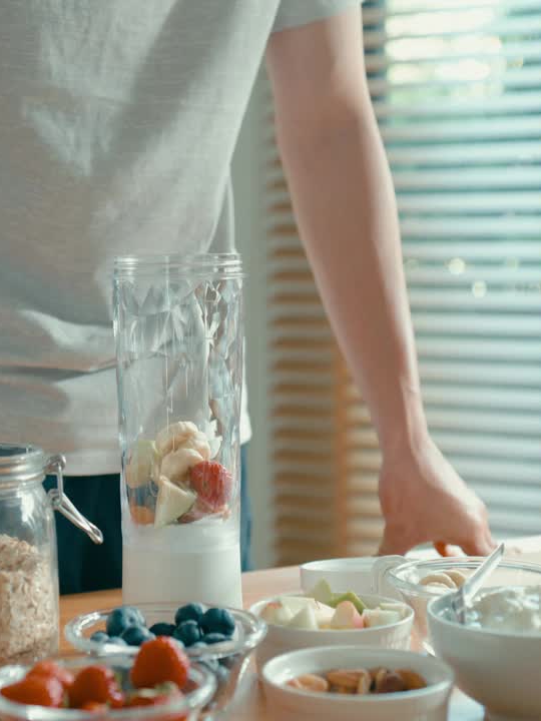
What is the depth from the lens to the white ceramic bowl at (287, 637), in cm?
85.7
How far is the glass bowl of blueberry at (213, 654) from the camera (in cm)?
78.6
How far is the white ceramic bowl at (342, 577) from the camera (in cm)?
105.6
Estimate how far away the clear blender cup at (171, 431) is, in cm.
97.5
